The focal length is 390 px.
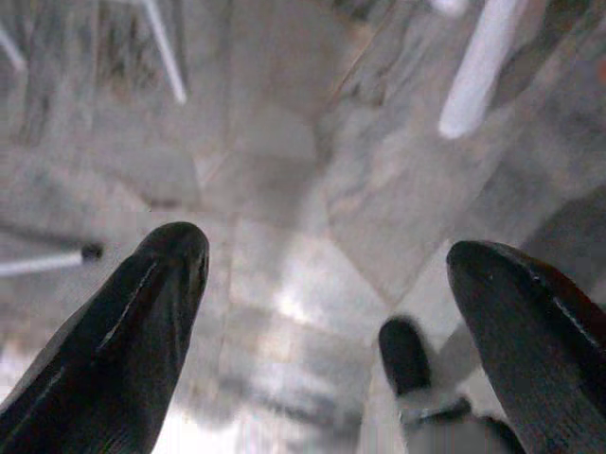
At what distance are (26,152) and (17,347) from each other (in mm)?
401

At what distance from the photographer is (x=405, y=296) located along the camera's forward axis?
627 mm

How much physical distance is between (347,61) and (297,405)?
23.76 inches

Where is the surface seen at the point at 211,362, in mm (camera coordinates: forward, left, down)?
(672, 165, 242)

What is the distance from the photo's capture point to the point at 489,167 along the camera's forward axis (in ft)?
2.033

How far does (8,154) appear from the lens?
821 millimetres

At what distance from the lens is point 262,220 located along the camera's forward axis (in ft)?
2.246

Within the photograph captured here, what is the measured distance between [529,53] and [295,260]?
51.7cm

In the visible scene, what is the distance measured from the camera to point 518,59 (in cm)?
62.7

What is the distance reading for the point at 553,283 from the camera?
0.229 ft

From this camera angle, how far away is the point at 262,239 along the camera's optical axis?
68.1 centimetres

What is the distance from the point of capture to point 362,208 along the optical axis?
0.654m

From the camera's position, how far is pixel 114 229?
735 millimetres

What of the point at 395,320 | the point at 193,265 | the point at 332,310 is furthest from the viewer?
the point at 332,310

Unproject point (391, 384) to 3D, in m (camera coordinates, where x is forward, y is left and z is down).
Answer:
(0.473, -0.106, 0.197)

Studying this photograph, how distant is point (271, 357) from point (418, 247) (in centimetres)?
31.0

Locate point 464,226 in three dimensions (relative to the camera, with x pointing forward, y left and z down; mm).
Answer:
(619, -257, 2)

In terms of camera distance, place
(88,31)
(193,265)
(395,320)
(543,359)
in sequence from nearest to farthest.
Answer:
(543,359), (193,265), (395,320), (88,31)

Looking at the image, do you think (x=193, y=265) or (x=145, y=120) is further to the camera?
(x=145, y=120)

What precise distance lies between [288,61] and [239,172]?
22.7 centimetres

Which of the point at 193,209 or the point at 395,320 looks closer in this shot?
the point at 395,320

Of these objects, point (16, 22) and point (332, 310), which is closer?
point (332, 310)

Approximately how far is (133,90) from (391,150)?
521 millimetres
